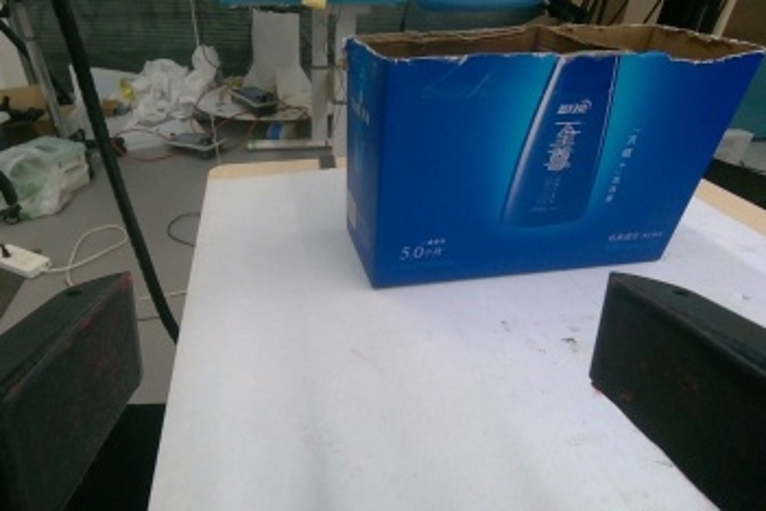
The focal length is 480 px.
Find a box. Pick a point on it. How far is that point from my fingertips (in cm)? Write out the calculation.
Where the fingertips would meet: pixel (358, 289), depth ≈ 11.2 cm
Box: pixel (533, 134), depth ≈ 29.5 cm
Forward = object depth − fingertip depth = 29.5 − 11.2 = 18.3 cm
Right of the fingertips ≈ 12.4 cm
Down from the fingertips ≈ -8.6 cm
Total distance = √(forward² + right² + down²) = √(18.3² + 12.4² + (-8.6)²) = 23.7 cm
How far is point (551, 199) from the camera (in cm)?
32.5
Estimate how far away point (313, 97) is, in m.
2.586
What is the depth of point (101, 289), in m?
0.081
